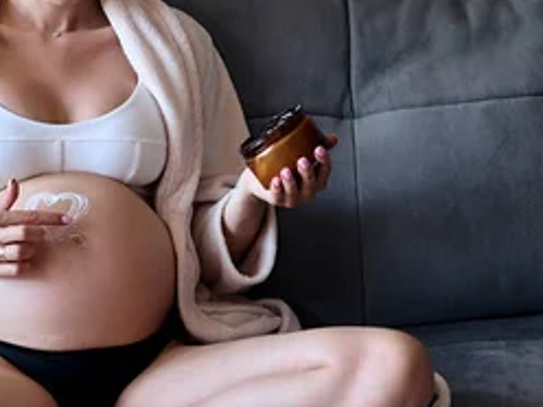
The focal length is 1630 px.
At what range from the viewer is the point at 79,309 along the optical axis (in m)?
1.96

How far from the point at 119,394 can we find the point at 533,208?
2.19 feet

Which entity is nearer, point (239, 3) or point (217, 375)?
point (217, 375)

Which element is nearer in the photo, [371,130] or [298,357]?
[298,357]

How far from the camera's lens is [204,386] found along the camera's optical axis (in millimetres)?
1940

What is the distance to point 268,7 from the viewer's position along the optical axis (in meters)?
2.31

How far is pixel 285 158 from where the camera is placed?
189cm

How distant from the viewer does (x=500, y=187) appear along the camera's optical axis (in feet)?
7.48

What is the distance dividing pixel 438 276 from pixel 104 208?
20.7 inches

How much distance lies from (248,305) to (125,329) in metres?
0.21

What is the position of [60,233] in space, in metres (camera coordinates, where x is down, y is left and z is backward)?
(0.04, 0.26, -1.97)

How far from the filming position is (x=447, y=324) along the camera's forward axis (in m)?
2.32

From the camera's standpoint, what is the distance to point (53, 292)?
1.96 meters

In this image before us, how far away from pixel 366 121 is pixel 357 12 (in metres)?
0.16

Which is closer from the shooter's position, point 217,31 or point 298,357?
point 298,357

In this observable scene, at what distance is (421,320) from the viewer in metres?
2.30

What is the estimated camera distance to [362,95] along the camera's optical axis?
7.62ft

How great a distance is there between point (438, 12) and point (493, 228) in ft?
1.07

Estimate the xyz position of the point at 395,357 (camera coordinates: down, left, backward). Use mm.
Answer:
(173, -139, -1844)

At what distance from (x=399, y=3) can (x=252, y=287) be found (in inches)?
18.8

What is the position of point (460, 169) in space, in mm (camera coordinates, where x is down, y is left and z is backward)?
(-47, -263, -2275)
